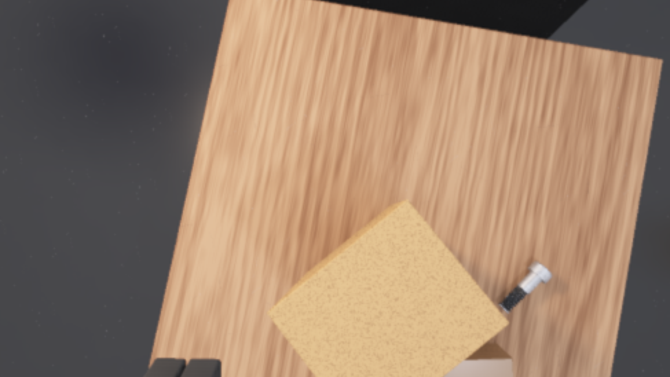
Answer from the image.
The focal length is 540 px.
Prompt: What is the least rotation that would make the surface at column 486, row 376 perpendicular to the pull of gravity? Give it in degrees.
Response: 0°

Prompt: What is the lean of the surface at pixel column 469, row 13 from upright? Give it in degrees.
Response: 0°

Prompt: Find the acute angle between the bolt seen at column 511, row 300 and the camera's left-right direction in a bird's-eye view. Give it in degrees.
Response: 45°

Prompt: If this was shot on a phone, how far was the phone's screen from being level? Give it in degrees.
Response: 4°

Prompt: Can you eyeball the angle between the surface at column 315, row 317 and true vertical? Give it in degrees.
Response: 90°

